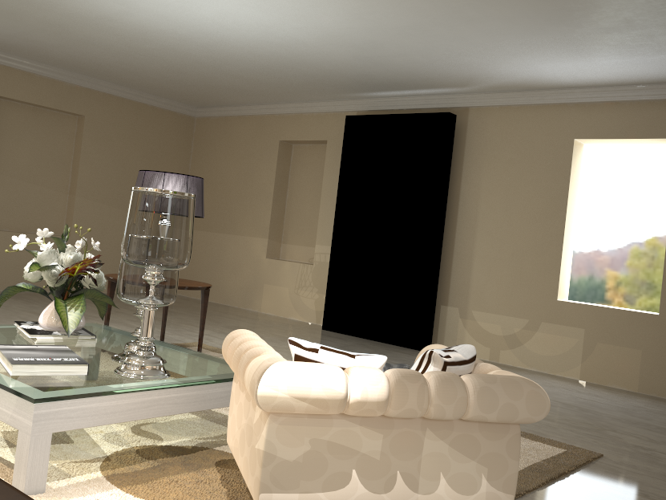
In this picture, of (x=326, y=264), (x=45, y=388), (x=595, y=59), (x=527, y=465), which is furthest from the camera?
(x=326, y=264)

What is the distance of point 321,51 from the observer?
559 centimetres

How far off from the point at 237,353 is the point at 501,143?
471 centimetres

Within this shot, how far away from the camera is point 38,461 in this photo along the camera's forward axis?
2148 mm

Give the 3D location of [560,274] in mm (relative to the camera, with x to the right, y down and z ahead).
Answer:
(1876, 203, 5913)

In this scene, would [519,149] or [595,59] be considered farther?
[519,149]

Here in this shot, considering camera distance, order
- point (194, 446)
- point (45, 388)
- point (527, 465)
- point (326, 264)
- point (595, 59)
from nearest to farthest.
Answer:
point (194, 446) < point (527, 465) < point (45, 388) < point (595, 59) < point (326, 264)

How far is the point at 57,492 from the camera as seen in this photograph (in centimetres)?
220

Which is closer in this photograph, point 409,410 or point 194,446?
point 409,410

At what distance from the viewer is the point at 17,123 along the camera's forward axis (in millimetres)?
7227

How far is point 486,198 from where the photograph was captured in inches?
250

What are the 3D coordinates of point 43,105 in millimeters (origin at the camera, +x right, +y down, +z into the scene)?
(-3017, -1504, 7281)

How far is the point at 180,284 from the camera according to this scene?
4394 mm

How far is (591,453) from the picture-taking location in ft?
11.4

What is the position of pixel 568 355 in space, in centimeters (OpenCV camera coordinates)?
(190, 85, 582)

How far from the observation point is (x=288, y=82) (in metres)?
6.82

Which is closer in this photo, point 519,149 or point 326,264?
point 519,149

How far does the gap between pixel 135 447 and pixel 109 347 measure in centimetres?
128

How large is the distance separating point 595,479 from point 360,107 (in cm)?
488

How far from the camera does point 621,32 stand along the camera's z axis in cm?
440

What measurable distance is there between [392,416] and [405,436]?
8 centimetres

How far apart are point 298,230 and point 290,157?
0.86 metres

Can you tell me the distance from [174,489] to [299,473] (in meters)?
0.67
